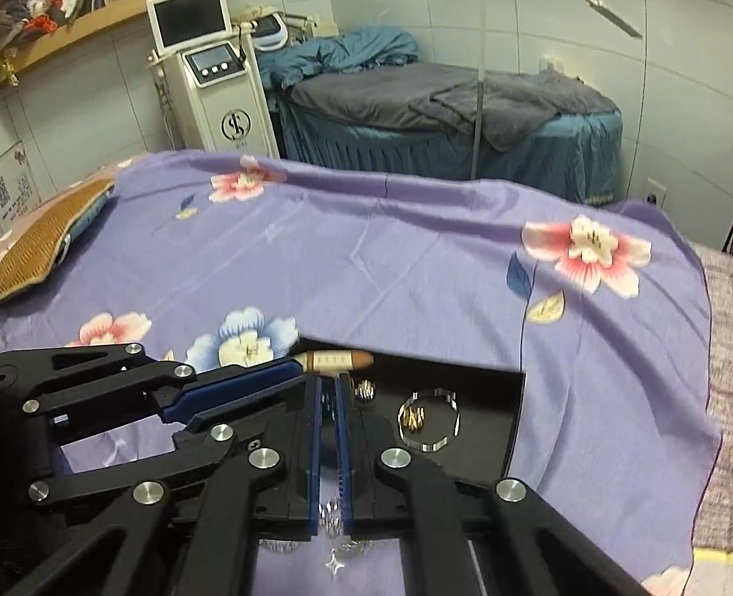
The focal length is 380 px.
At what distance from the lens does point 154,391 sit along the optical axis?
11.9 cm

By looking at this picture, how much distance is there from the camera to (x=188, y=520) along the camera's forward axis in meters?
0.06

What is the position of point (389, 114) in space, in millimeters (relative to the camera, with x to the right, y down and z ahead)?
(81, -561, 1050)

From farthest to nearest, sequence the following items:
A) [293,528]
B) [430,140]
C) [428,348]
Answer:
[430,140] → [428,348] → [293,528]

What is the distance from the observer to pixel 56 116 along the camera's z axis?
3.944 ft

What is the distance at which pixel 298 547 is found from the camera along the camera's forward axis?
21.3cm

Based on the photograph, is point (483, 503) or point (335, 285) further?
point (335, 285)

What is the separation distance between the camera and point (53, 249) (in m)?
0.47

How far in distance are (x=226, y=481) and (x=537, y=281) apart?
36.5cm

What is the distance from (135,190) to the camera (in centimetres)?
74.4

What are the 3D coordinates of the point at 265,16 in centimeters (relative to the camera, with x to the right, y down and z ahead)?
(-58.1, -176.8, 179.7)

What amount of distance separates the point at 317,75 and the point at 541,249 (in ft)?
5.40

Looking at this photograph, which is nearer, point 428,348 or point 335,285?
point 428,348

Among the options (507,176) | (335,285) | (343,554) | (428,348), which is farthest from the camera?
(507,176)

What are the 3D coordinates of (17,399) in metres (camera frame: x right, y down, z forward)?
(-0.120, 0.037, 0.084)

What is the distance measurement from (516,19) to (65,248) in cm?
168.4

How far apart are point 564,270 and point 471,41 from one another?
1.57 m

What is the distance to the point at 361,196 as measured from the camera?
54.6 centimetres

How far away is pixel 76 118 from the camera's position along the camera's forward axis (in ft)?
4.21

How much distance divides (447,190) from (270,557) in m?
0.48

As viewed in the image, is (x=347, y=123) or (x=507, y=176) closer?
(x=507, y=176)

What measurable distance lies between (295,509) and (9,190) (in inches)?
72.85

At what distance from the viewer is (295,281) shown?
45.1cm
